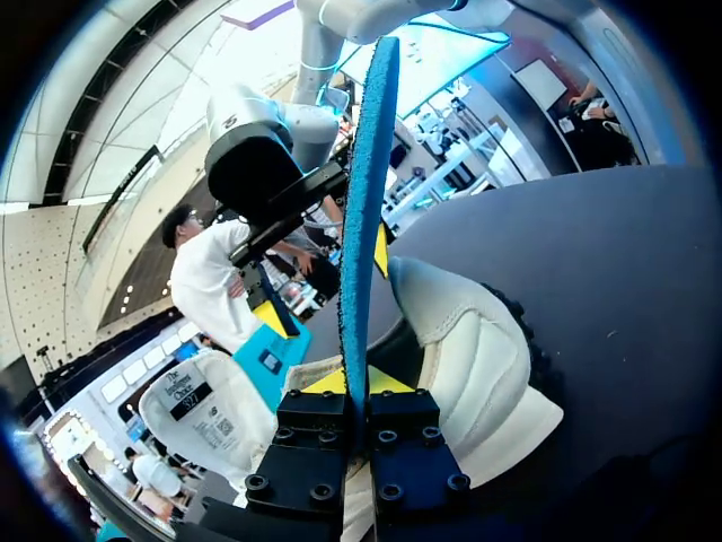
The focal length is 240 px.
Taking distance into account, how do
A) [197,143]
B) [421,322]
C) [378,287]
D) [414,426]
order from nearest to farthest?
[414,426] → [421,322] → [378,287] → [197,143]

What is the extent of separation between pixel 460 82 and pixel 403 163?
2.96 metres

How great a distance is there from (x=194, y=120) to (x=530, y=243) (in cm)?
618.4

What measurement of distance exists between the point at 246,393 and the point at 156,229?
6.82 metres

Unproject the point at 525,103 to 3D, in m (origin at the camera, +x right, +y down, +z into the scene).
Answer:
(1.182, -1.232, 1.037)

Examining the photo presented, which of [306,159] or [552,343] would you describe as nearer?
[552,343]

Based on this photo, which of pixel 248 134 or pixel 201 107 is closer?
pixel 248 134

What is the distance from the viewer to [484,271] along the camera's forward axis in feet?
0.90

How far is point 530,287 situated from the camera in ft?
0.60

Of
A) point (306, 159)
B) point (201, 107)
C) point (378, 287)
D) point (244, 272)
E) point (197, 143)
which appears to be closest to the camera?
point (244, 272)

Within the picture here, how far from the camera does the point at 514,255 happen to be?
0.789 feet

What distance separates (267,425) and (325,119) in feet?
1.25

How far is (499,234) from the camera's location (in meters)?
0.31

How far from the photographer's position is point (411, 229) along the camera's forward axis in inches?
34.61

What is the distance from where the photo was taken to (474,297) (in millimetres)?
86

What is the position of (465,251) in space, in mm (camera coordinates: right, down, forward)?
(176, -42, 365)

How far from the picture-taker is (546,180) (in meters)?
0.29

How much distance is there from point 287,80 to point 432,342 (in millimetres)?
6079

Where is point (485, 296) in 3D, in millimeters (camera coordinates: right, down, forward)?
(52, 8, 88)

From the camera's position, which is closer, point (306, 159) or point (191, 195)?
point (306, 159)

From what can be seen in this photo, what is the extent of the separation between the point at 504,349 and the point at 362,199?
79mm

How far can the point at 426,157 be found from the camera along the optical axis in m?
4.33

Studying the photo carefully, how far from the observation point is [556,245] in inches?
7.23
